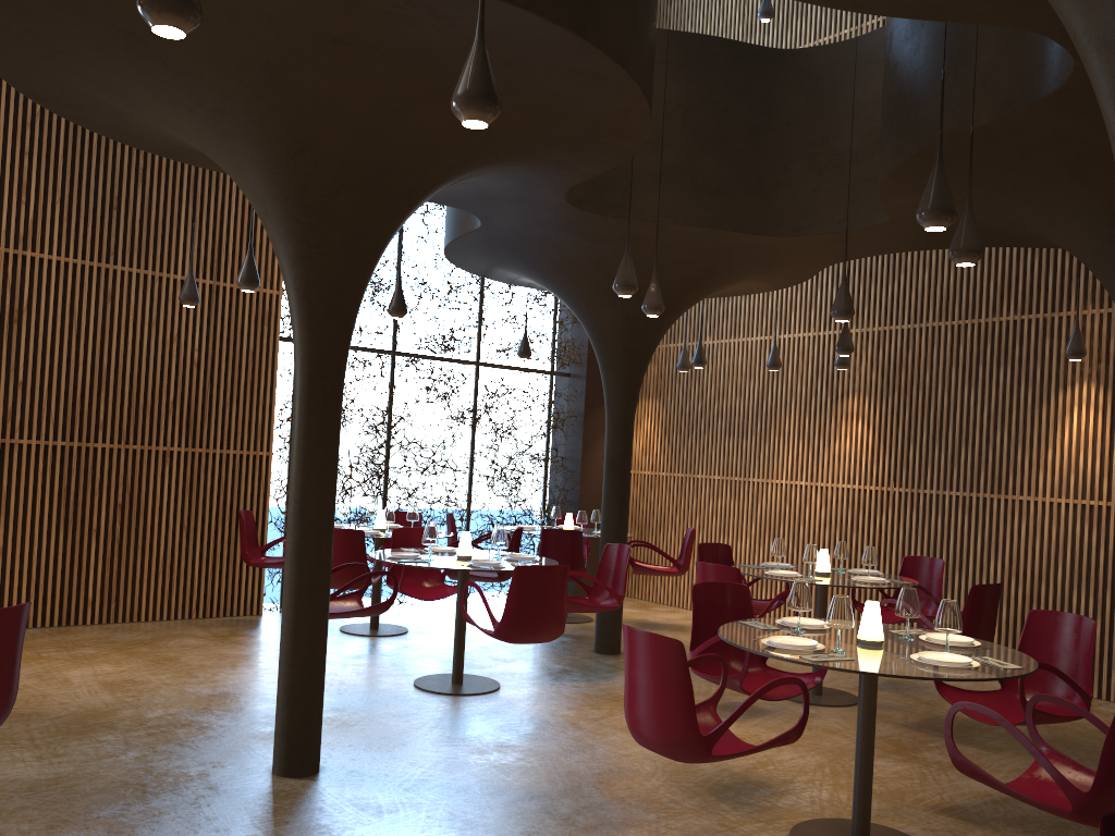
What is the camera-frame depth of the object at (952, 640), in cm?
552.9
